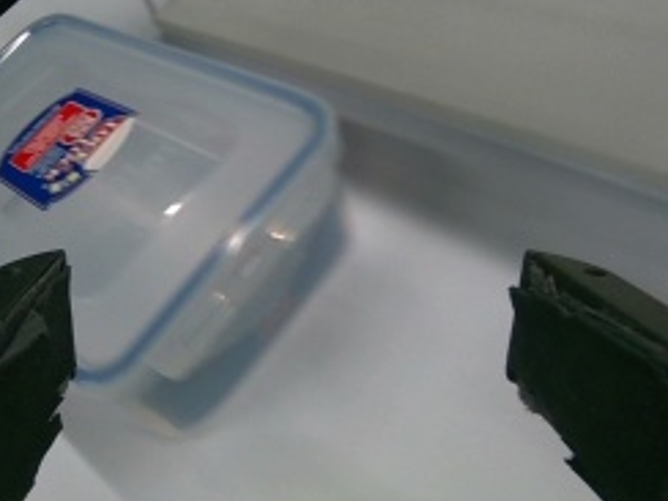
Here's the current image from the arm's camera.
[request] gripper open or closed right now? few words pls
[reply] Open, jaws wide apart
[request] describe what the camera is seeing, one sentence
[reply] A clear plastic box with a blue-edged lid and a red and blue label sits on a white surface between two dark gripper jaws, with a pale raised edge behind it.
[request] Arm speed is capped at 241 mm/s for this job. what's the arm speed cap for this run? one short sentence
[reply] The arm speed cap is 241 mm/s.
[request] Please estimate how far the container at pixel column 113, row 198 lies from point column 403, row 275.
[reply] approximately 11.3 cm
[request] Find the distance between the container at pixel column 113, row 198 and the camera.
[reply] approximately 19.5 cm
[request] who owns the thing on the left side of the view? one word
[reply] Unknown
